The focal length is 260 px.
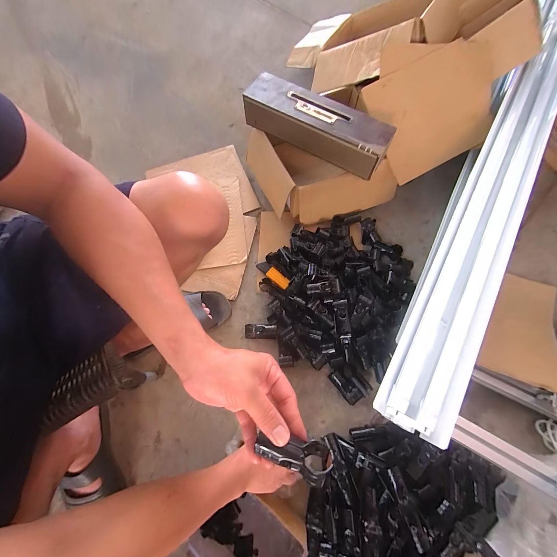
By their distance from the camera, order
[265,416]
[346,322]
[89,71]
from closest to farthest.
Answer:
[265,416] < [346,322] < [89,71]

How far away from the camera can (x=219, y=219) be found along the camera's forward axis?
0.377 m

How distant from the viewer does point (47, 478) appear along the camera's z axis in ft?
1.419

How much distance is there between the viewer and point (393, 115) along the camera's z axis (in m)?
0.700

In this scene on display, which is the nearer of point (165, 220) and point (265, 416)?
point (265, 416)

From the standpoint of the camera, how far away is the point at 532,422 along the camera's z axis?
2.029ft

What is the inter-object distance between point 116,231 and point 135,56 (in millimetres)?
1253

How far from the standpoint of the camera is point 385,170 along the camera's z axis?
70.6cm

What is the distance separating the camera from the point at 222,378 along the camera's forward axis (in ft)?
0.876

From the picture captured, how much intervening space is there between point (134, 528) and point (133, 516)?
0.013 meters

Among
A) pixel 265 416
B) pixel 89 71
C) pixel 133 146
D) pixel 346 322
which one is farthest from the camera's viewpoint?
pixel 89 71

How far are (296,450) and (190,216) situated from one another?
30.3cm

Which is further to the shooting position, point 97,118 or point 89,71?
point 89,71

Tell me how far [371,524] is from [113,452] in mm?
549

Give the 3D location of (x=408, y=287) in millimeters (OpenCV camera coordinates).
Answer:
(344, 24, 685)

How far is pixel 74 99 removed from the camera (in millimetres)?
1042

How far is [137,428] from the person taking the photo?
1.970 feet

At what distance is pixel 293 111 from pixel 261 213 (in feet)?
0.919

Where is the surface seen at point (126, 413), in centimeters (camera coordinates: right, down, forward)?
(-35.7, 31.5, 60.8)

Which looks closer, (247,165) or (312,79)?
(247,165)

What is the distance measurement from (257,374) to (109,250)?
210mm

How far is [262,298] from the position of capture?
701mm

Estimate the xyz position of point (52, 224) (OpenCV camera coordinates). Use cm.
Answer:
(-24.6, -5.8, 28.3)
